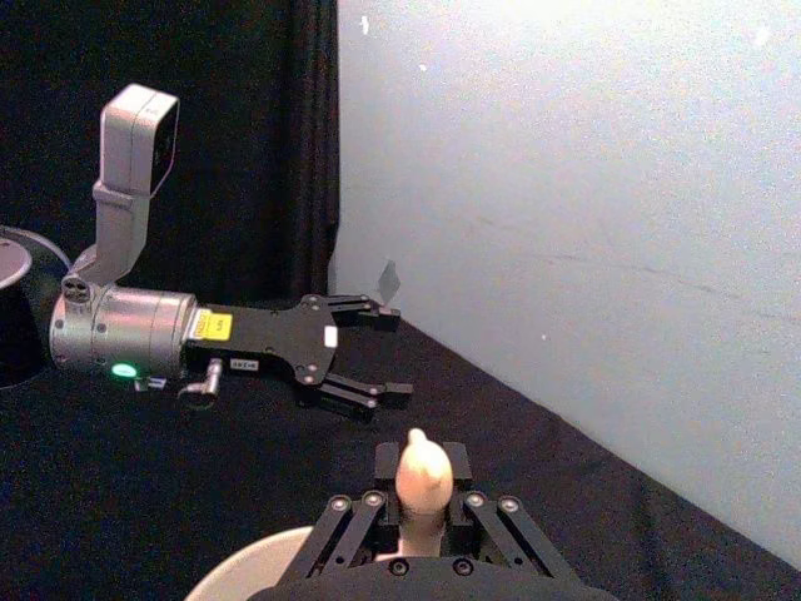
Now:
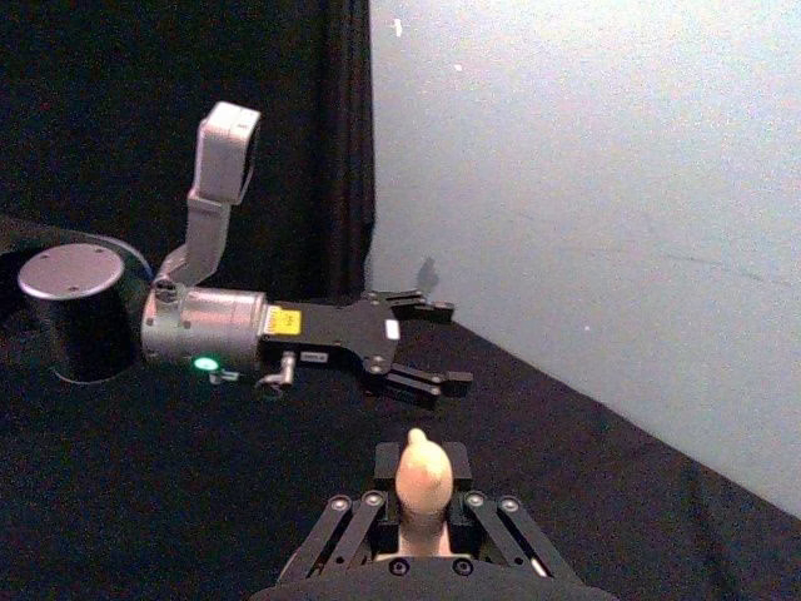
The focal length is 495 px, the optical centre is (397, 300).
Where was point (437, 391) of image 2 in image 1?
[374, 403]
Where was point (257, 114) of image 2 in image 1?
[173, 100]
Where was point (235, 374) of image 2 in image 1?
[163, 381]
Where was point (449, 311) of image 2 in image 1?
[395, 317]
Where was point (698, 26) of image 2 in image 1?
[656, 34]
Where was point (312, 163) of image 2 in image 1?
[274, 160]
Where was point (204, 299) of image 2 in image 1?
[124, 300]
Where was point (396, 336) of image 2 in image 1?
[334, 343]
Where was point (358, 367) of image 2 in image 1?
[290, 376]
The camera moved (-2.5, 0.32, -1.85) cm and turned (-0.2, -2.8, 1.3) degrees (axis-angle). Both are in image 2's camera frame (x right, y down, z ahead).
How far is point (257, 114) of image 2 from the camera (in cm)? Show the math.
Match in image 1: (173, 100)
Lens distortion: small
Corrected for the turn = (173, 100) rotated by (0.2, 2.8, -1.3) degrees = (197, 107)
Shift in x = 197 - 257 = -60 px
Pixels from centre = 197 - 397 = -200 px
Depth = (focal length * move right - pixels from centre * move ahead) / shift = (495 * (-2.5) - (-200) * (-1.85)) / (-60) = (-1237.5 - 370) / (-60) = -1607.5 / (-60) = 26.8 cm
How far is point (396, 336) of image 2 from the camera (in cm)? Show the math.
Match in image 1: (334, 343)
Lens distortion: small
Corrected for the turn = (334, 343) rotated by (0.2, 2.8, -1.3) degrees = (359, 342)
Shift in x = 359 - 396 = -37 px
Pixels from centre = 359 - 397 = -38 px
Depth = (focal length * move right - pixels from centre * move ahead) / shift = (495 * (-2.5) - (-38) * (-1.85)) / (-37) = (-1237.5 - 70.3) / (-37) = -1307.8 / (-37) = 35.3 cm
